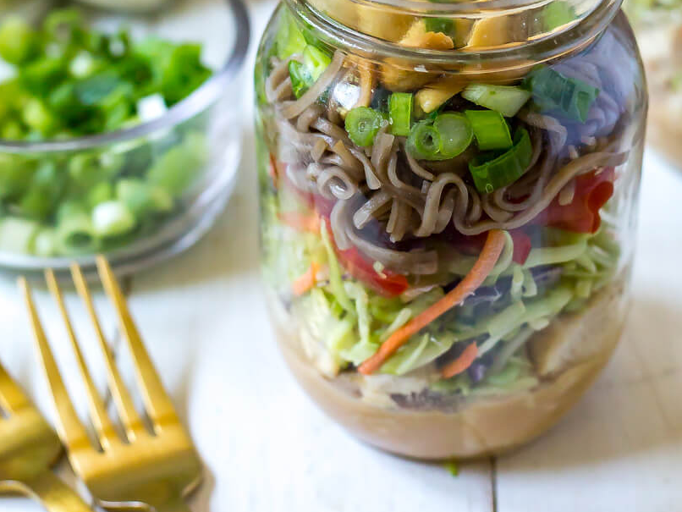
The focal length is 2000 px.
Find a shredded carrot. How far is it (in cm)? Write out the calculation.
Location: (442, 303)
Opposite edges: (360, 372), (503, 244)
Span in the image = √((503 - 360)² + (372 - 244)²) = 192 px
Real span ≈ 3.9 cm
Distance from the camera = focal length × real span / span in the image = 2000 × 3.9 / 192 = 40.6 cm
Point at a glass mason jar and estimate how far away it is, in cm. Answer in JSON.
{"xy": [450, 147], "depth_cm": 39.2}
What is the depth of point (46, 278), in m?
0.48
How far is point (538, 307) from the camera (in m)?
0.42
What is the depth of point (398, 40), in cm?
40.0
